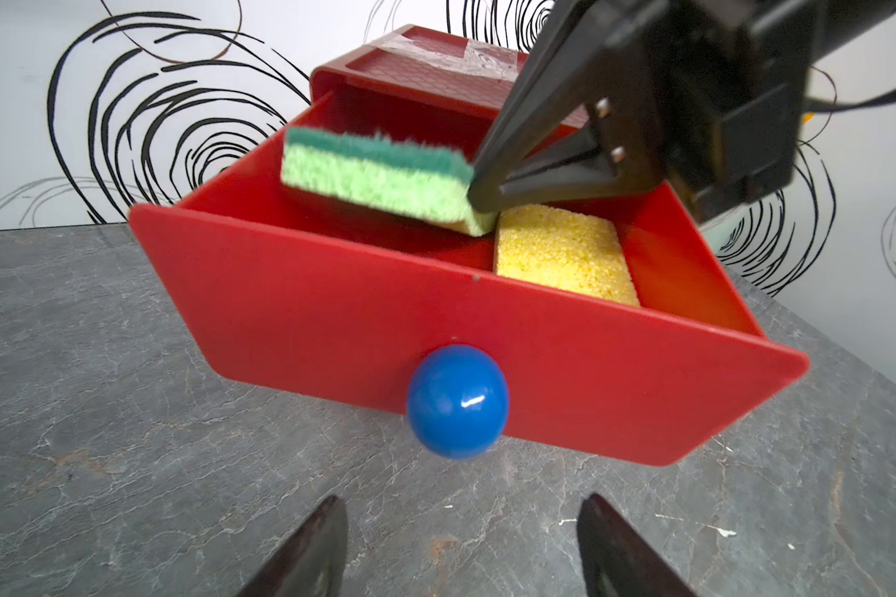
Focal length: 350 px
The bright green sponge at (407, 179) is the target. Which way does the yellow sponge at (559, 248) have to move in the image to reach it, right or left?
Left

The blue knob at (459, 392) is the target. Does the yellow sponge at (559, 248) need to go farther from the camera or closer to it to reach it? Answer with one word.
Closer

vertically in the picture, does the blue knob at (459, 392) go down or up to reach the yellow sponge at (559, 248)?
Up

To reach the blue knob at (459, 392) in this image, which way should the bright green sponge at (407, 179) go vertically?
Down

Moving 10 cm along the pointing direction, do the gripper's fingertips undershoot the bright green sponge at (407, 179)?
Nope

